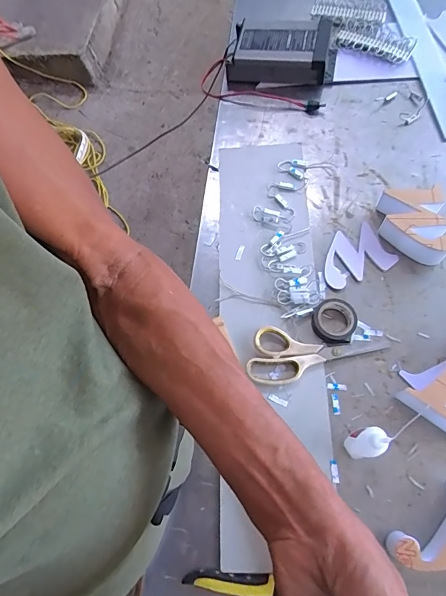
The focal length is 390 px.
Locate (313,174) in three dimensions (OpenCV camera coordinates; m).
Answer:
(0.148, -0.202, 0.641)

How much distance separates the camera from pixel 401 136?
66.2 cm

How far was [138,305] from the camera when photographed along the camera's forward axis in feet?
1.006

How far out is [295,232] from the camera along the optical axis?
0.596 metres

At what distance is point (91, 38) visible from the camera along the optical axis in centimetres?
176.0

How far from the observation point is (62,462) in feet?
0.822

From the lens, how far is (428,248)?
540 millimetres

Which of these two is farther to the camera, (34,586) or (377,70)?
(377,70)

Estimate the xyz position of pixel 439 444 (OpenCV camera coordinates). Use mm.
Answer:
(264, 178, 478)

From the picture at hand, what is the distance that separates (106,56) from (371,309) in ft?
6.323

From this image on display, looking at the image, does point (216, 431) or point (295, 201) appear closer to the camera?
point (216, 431)

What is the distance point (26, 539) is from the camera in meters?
0.251

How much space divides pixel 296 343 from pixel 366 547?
0.979ft

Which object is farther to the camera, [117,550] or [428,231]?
[428,231]

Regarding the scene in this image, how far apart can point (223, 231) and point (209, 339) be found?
34.4 cm

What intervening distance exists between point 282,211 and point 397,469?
0.385 metres

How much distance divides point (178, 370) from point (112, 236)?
0.114 m

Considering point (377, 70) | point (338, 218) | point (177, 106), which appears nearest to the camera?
point (338, 218)

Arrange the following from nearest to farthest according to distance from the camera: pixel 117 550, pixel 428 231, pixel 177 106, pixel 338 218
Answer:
pixel 117 550, pixel 428 231, pixel 338 218, pixel 177 106

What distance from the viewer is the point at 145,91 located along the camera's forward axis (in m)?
1.815

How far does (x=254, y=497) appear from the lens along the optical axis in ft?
0.872

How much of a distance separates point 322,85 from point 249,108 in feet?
0.447

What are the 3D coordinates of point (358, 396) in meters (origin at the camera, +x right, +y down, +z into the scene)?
(0.174, 0.127, 0.505)
